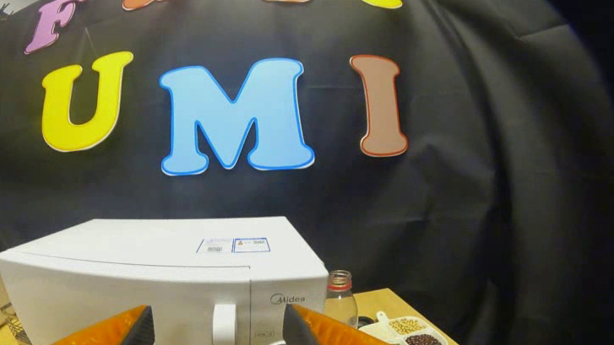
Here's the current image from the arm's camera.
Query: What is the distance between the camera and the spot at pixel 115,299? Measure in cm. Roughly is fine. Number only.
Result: 18
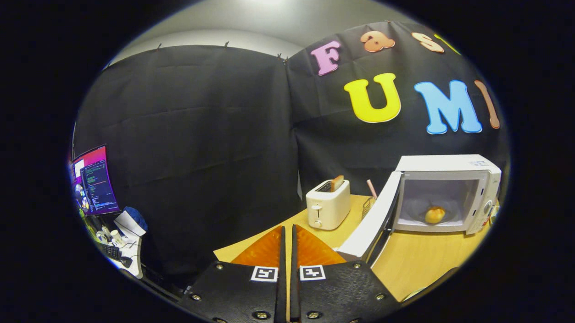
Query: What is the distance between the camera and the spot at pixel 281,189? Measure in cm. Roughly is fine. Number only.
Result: 97
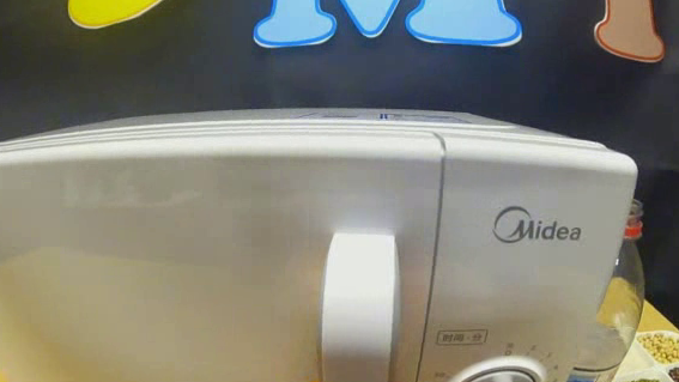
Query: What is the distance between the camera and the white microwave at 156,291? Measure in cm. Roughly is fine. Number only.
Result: 13
